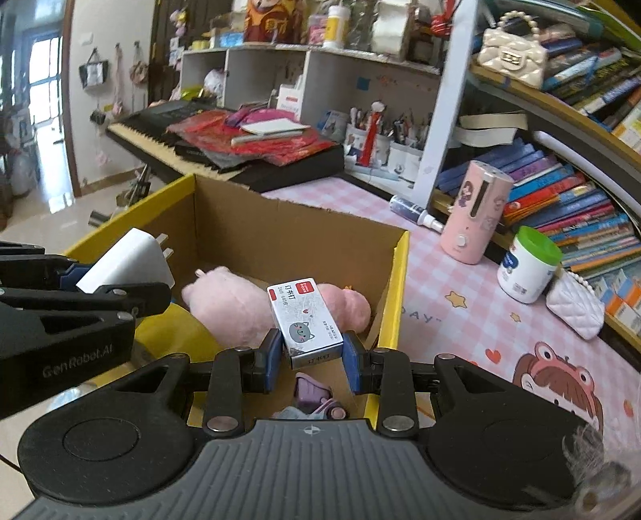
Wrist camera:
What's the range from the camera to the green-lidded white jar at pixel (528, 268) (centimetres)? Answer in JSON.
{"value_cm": 38.2}
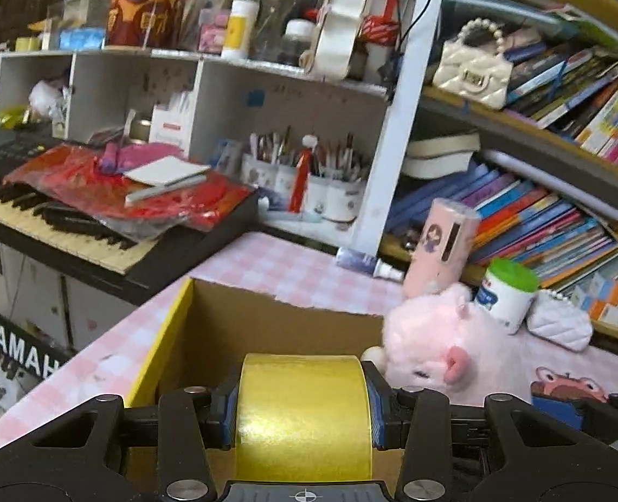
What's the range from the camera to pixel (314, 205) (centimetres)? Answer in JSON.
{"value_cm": 92.2}
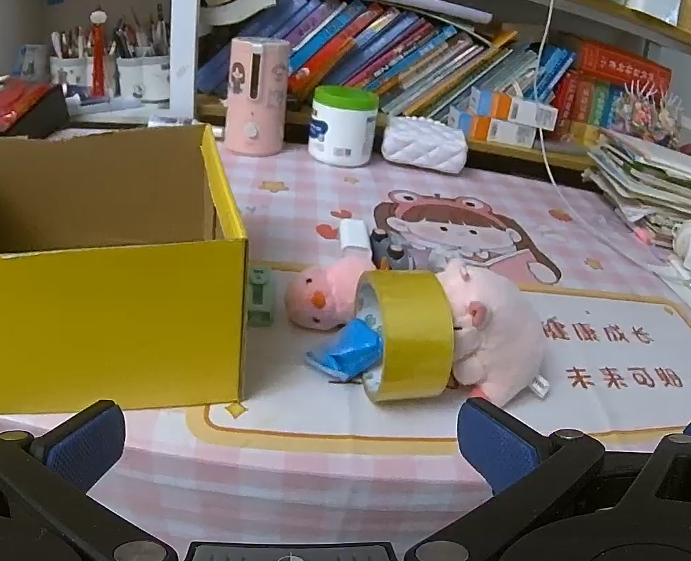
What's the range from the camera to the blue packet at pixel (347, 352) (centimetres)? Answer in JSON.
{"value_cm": 34.9}
